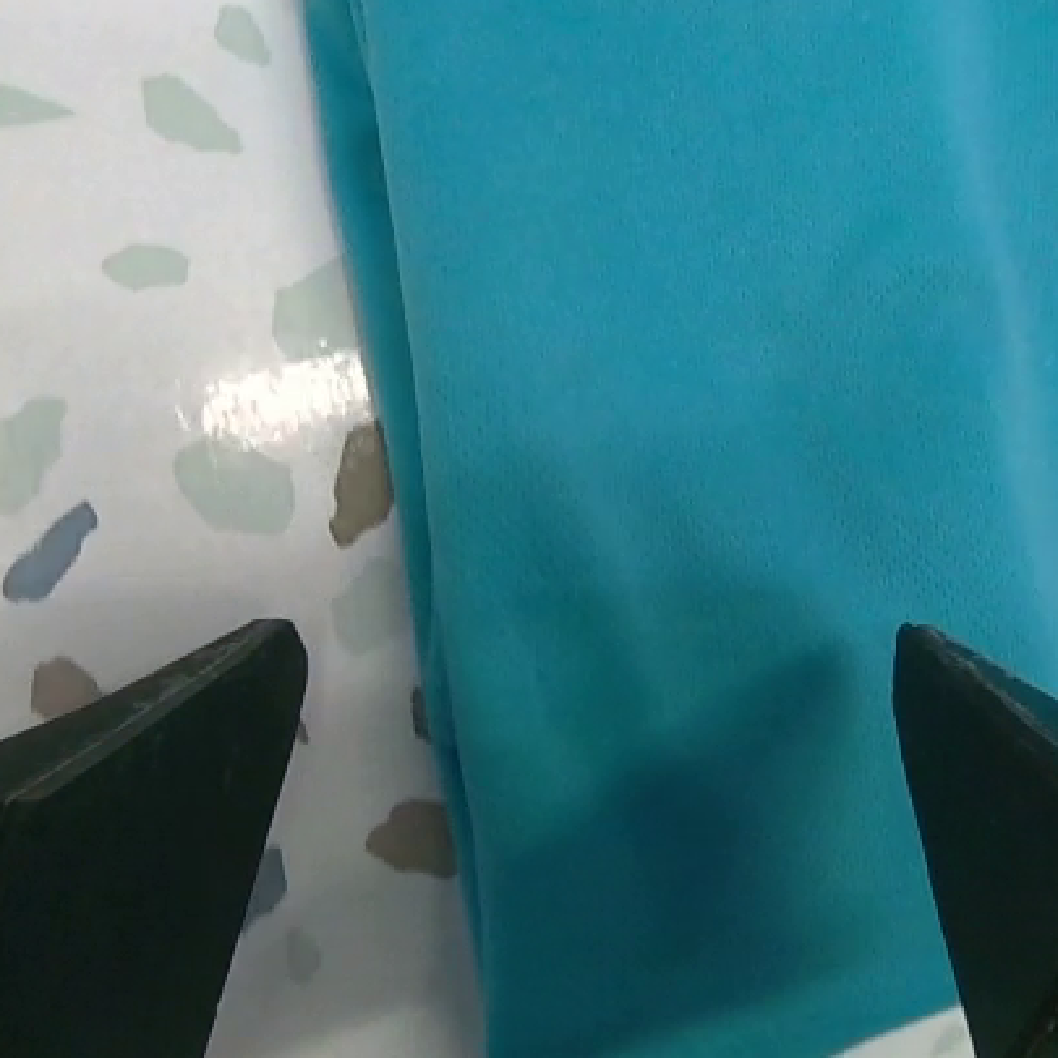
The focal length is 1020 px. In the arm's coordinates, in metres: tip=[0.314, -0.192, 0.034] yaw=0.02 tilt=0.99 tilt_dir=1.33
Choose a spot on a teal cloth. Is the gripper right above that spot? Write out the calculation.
Teal cloth: pixel (876, 239)
Where the gripper would land: (576, 646)
Error right in the image ≈ 0.051 m
Error up in the image ≈ 0.069 m
Image right, in the arm's axes = (cos(yaw), sin(yaw)) = (cos(0.02), sin(0.02)) = (1.000, 0.020)
Image up, in the arm's axes = (-sin(yaw), cos(yaw)) = (-0.020, 1.000)
Move = error right · image right + error up · image up = 0.051 · (1.000, 0.020) + 0.069 · (-0.020, 1.000) = (0.050, 0.070) m
Target = tip + move = (0.314, -0.192) + (0.050, 0.070) = (0.364, -0.122) m
Distance to move = √(0.050² + 0.070²) = 0.086 m
Lined up (within 0.02 m)? 0.086 ≥ 0.02, so no
